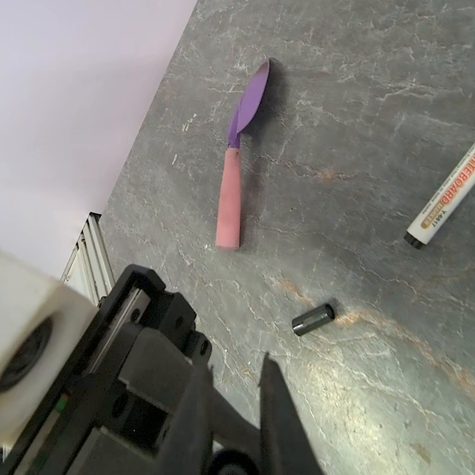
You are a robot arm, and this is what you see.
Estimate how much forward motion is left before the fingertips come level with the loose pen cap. 12.9 cm
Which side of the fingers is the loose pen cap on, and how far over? Right 6.4 cm
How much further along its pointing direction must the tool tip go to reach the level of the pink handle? 26.8 cm
